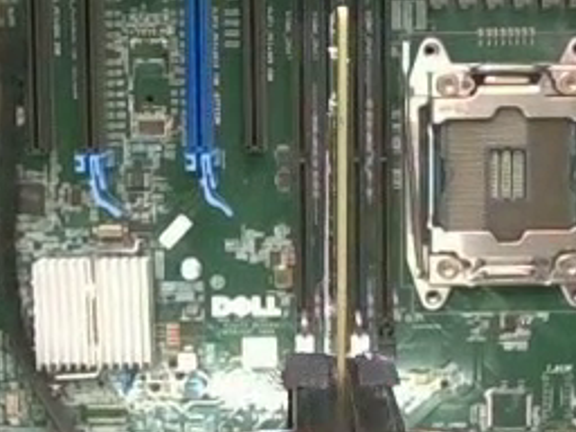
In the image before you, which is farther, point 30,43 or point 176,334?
point 176,334

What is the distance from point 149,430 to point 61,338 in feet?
0.17

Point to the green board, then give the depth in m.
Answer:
(142,145), 0.340 m

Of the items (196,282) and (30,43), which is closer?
(30,43)

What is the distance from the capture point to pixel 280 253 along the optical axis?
1.135 ft

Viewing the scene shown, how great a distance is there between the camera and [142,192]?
0.34 metres

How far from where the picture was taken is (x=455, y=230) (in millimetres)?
339

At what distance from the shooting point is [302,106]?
13.19 inches

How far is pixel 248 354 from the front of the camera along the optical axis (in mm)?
353

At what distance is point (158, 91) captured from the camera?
0.34 meters

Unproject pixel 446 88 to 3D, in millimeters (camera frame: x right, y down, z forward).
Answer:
(60, -48, 330)

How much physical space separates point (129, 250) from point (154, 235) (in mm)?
11

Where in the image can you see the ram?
[343, 169]

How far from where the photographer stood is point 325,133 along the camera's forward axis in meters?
0.34

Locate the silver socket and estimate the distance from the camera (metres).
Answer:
(500, 169), 0.336 metres

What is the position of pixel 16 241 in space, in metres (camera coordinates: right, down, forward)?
(-0.105, 0.010, 0.346)

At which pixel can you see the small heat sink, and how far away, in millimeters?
(91, 309), 345 millimeters

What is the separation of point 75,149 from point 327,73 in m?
0.10

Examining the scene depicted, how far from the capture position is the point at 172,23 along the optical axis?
0.33m

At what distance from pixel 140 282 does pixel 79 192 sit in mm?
42
